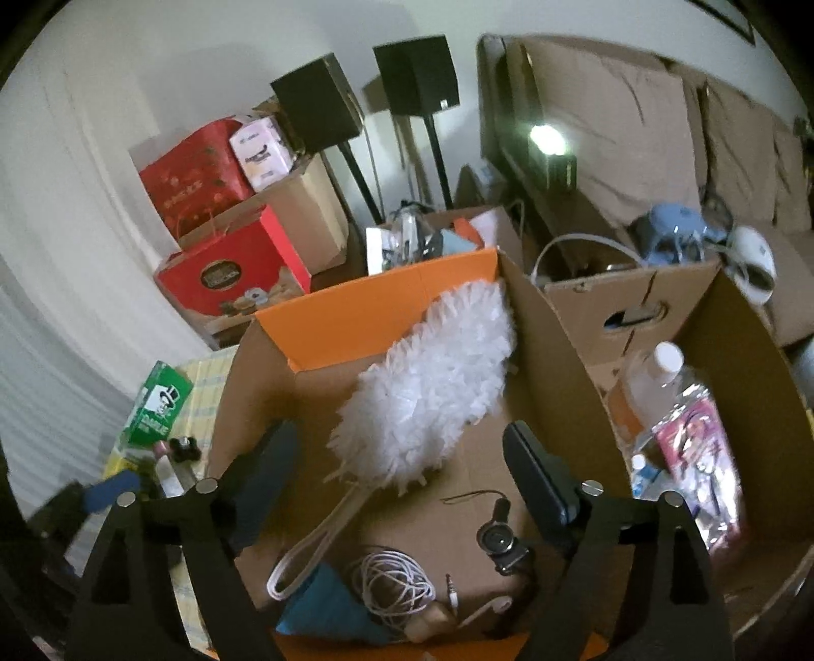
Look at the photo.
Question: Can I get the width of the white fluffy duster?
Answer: Looks like 0.082 m.

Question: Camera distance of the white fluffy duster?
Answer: Looks like 0.209 m.

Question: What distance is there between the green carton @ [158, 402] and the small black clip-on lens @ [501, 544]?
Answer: About 0.425 m.

